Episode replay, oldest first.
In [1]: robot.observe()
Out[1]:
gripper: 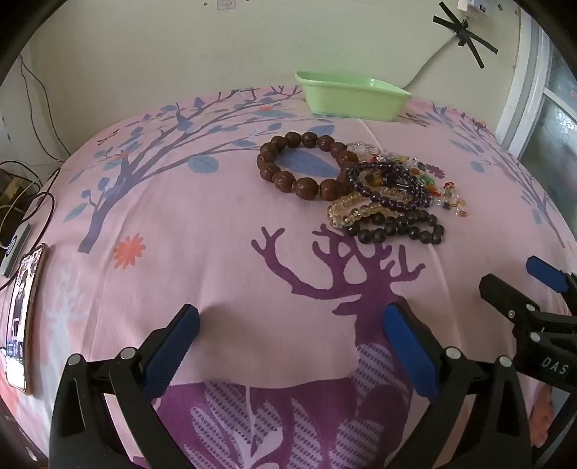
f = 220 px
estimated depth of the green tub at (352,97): 0.244 m.
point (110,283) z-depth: 0.119 m.
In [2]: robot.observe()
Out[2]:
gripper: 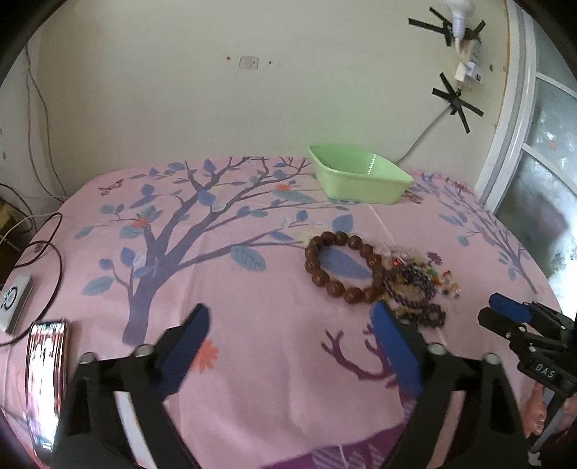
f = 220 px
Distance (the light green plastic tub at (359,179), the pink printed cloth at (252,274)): 0.211 m.
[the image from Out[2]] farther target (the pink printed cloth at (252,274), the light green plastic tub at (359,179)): The light green plastic tub.
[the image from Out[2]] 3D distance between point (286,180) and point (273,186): 0.037 m.
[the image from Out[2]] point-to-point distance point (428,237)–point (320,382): 0.271 m.
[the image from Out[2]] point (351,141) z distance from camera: 0.438 m.
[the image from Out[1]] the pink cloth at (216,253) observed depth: 0.135 m.
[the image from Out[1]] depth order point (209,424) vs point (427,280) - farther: Point (427,280).
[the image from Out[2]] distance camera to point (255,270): 0.218 m.
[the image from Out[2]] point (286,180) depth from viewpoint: 0.387 m.
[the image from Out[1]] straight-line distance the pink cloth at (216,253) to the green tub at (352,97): 0.267 m.
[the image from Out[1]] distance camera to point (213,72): 0.324 m.
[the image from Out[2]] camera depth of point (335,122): 0.406 m.
